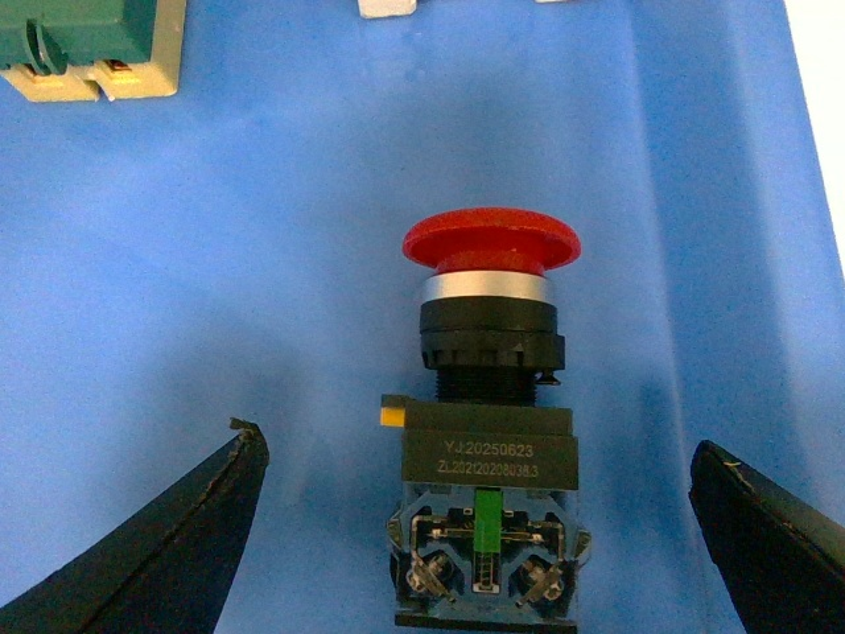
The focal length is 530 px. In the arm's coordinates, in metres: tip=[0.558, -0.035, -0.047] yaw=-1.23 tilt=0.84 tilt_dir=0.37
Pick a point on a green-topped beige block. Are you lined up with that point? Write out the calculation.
Green-topped beige block: pixel (87, 45)
Spot straight below the gripper: (468, 435)
Offset right in the image ≈ -0.093 m
Offset up in the image ≈ 0.093 m
Image right, in the arm's axes = (cos(yaw), sin(yaw)) = (cos(-1.23), sin(-1.23)) = (0.334, -0.942)
Image up, in the arm's axes = (-sin(yaw), cos(yaw)) = (0.942, 0.334)
Move = offset right × image right + offset up × image up = -0.093 × (0.334, -0.942) + 0.093 × (0.942, 0.334) = (0.057, 0.119) m
Target = tip + move = (0.558, -0.035) + (0.057, 0.119) = (0.615, 0.084) m
Length of the move = √(0.057² + 0.119²) = 0.132 m
Lined up (within 0.02 m)? 0.132 ≥ 0.02, so no
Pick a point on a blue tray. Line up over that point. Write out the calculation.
Blue tray: pixel (266, 266)
Spot straight below the gripper: (468, 435)
Offset right in the image ≈ -0.052 m
Offset up in the image ≈ 0.046 m
Image right, in the arm's axes = (cos(yaw), sin(yaw)) = (cos(-1.23), sin(-1.23)) = (0.334, -0.942)
Image up, in the arm's axes = (-sin(yaw), cos(yaw)) = (0.942, 0.334)
Move = offset right × image right + offset up × image up = -0.052 × (0.334, -0.942) + 0.046 × (0.942, 0.334) = (0.026, 0.064) m
Target = tip + move = (0.558, -0.035) + (0.026, 0.064) = (0.584, 0.029) m
Length of the move = √(0.026² + 0.064²) = 0.069 m
Lined up before moving (within 0.02 m)? 0.069 ≥ 0.02, so no
